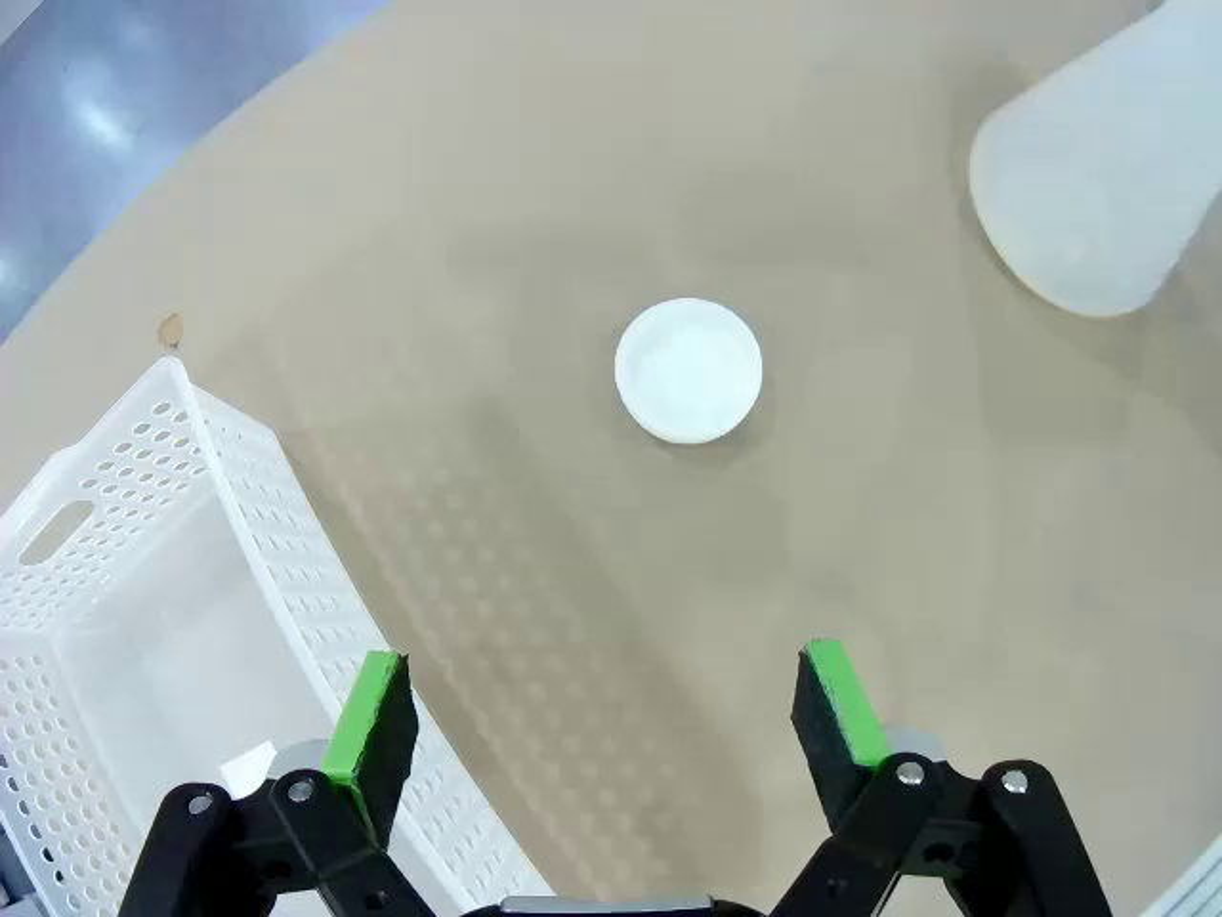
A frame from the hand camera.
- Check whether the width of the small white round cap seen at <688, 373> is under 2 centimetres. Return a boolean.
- False
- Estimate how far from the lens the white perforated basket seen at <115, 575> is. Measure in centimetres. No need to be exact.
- Depth: 27 centimetres.
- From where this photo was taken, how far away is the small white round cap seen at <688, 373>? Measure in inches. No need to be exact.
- It's 10 inches away.
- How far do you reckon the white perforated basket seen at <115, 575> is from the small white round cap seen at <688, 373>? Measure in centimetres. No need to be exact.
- I get 28 centimetres.
